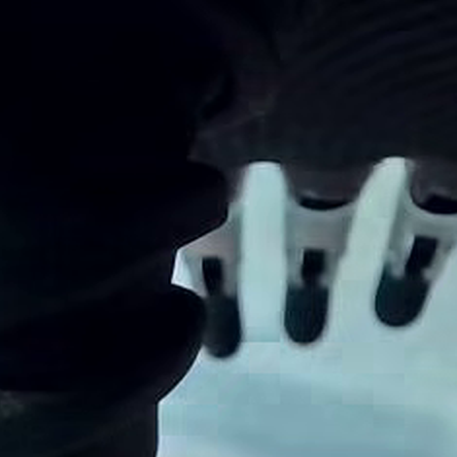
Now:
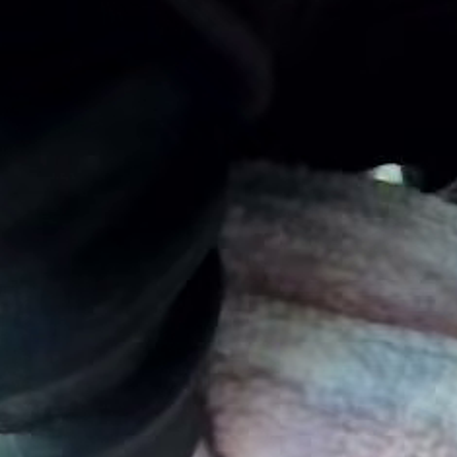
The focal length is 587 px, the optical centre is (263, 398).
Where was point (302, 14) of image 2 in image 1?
on the gripper
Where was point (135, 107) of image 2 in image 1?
on the gripper
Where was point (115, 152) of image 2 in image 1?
on the gripper
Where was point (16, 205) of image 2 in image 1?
on the gripper
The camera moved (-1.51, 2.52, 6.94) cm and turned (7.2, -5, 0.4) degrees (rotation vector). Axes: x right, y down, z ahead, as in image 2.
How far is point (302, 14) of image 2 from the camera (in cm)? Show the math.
In image 1: it moves with the camera, so can't triangulate
Depth ≈ 6.5 cm
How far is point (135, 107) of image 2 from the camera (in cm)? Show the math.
In image 1: it moves with the camera, so can't triangulate
Depth ≈ 5.4 cm
